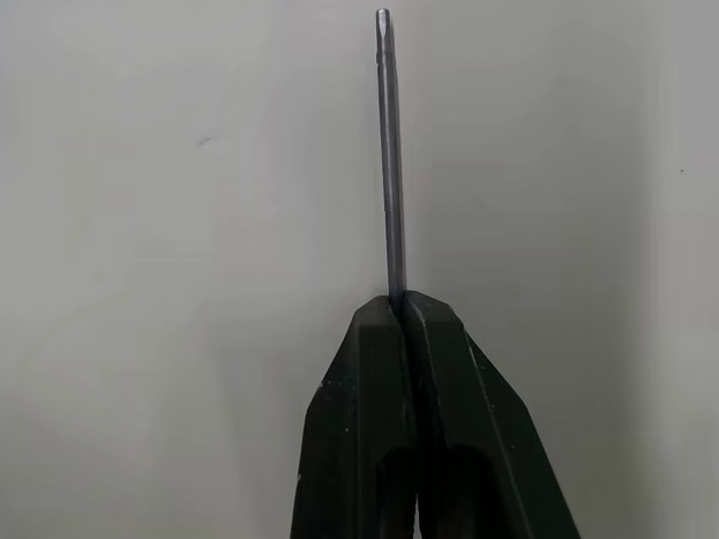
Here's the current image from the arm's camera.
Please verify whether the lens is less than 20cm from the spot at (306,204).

Yes

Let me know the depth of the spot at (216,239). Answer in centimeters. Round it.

11cm

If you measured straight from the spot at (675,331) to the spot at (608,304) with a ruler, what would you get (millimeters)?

19mm

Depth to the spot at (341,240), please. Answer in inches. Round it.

4in

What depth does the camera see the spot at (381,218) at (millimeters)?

104mm

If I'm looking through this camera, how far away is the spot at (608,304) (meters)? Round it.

0.11m

